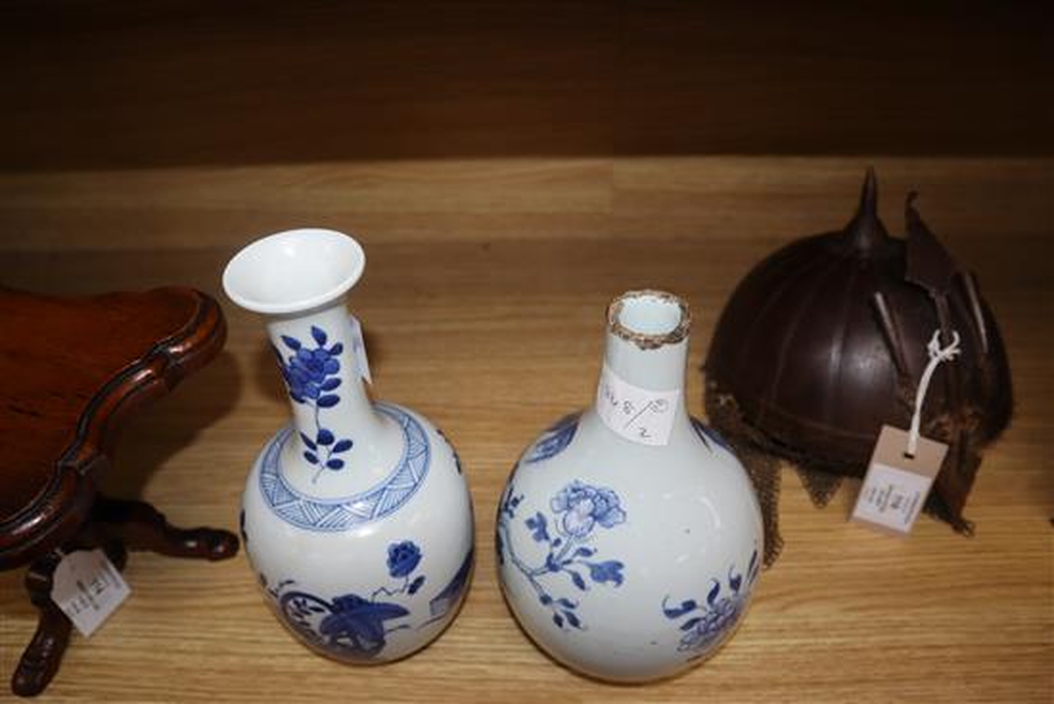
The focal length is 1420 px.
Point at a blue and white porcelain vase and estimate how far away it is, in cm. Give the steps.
Position in the image: (343, 472)
Opposite edges: (286, 234), (389, 660)
Size in the image = sqrt((389 - 286)**2 + (660 - 234)**2) = 438 px
True size ~ 22.8 cm
Distance = focal length * true size / size in the image = 1420 * 22.8 / 438 = 73.9 cm
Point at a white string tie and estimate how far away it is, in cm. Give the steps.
Position in the image: (926, 378)
Opposite edges: (907, 453), (953, 330)
Size in the image = sqrt((953 - 907)**2 + (453 - 330)**2) = 131 px
True size ~ 7.6 cm
Distance = focal length * true size / size in the image = 1420 * 7.6 / 131 = 82.4 cm
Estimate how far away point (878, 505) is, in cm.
87.6
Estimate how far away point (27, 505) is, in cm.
71.5
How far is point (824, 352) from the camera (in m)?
0.850
